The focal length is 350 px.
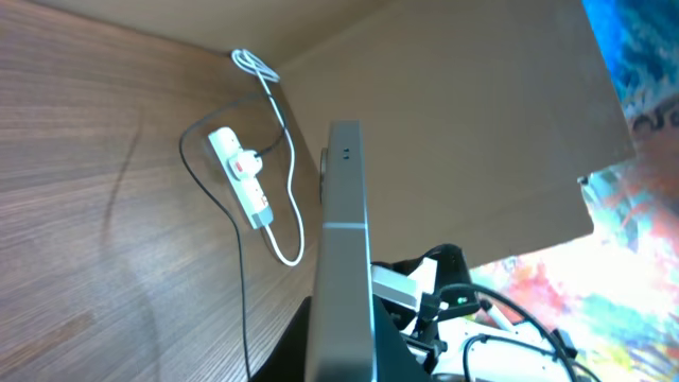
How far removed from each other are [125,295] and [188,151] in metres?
0.261

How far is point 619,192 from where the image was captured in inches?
84.48

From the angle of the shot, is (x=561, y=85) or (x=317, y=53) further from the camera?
(x=317, y=53)

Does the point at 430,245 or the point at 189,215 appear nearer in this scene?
the point at 189,215

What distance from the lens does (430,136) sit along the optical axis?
3.115ft

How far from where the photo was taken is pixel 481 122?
907 millimetres

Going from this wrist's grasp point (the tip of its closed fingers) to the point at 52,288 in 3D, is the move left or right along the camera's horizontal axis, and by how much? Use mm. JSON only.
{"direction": "left", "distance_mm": 284}

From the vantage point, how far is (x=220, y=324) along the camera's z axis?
510 millimetres

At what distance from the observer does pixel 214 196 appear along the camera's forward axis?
59.8cm

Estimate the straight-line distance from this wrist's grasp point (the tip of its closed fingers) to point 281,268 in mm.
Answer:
633

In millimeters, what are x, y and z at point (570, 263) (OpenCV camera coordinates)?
(1488, 465, 2206)

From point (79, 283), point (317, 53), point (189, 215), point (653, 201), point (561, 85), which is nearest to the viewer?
point (79, 283)

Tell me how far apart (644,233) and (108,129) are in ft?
9.082

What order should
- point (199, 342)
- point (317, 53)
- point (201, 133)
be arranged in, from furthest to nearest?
point (317, 53) > point (201, 133) > point (199, 342)

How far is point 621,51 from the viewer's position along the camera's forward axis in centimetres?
208.9

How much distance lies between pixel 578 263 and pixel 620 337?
53.2 centimetres

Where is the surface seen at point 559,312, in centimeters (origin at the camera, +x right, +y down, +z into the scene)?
(143.9, 79.2, 223.6)

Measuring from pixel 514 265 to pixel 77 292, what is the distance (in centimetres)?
245.1

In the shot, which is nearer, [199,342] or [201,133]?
[199,342]

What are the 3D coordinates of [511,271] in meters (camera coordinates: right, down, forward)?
(1.156, 0.534, 2.306)

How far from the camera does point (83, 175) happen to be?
1.326 feet

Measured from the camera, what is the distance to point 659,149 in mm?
2076

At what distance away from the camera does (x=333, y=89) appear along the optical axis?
0.994 meters

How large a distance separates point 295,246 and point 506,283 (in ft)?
6.669

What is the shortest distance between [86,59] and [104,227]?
237 mm

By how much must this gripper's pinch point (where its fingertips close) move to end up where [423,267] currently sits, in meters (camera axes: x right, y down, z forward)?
(0.064, 0.024, 0.164)

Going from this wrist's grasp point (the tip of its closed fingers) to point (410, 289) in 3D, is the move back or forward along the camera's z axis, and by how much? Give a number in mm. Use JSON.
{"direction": "forward", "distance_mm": 144}
